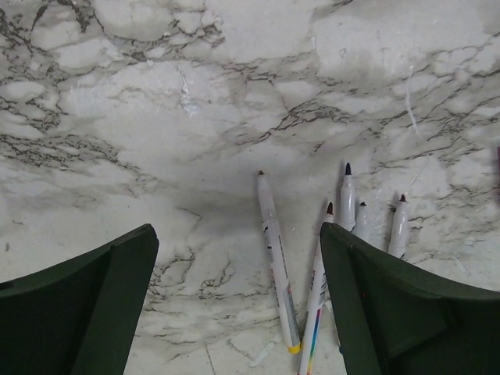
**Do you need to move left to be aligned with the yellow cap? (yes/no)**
no

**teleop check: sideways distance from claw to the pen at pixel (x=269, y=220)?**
right by 1.8 cm

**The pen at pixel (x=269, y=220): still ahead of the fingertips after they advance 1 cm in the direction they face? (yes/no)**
yes

